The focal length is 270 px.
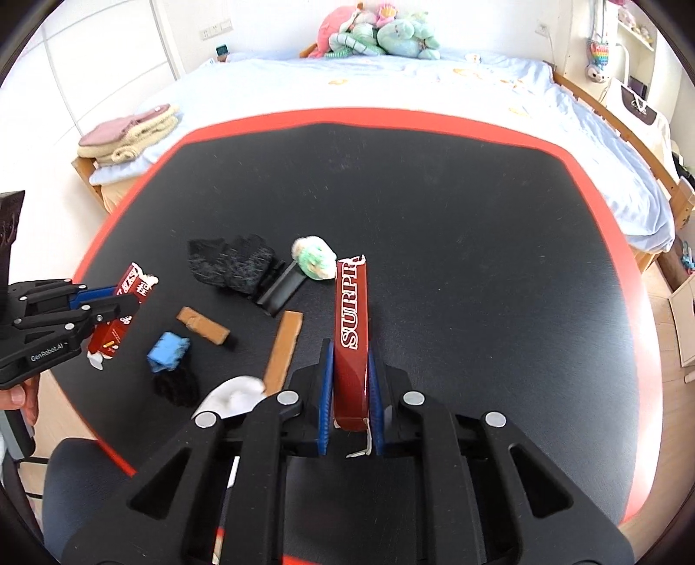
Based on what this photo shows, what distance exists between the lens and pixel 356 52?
2.813 ft

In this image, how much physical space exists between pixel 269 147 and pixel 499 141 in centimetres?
31.5

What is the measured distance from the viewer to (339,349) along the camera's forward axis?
0.365 ft

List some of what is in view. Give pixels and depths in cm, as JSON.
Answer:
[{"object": "bed", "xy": [391, 87], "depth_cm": 58.0}]

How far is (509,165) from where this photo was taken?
10.02 inches

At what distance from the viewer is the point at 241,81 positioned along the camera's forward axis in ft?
2.510

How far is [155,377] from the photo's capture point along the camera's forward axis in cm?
14.2

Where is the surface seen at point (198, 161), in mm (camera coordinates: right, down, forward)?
(-224, -181, 329)

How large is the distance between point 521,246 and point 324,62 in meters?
1.128

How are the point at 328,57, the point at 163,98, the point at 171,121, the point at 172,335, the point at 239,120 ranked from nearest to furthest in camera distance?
the point at 172,335 < the point at 239,120 < the point at 171,121 < the point at 163,98 < the point at 328,57

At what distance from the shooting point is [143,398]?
0.150m

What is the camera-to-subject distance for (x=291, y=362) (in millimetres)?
162

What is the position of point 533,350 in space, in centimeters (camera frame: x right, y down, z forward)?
(12.6, 4.7, 14.6)

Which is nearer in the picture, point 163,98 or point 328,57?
point 163,98

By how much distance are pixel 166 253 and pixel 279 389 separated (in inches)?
7.48

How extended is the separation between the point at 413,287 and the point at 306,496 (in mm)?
153

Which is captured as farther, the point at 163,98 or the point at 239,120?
the point at 163,98

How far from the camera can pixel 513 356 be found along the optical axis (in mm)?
146
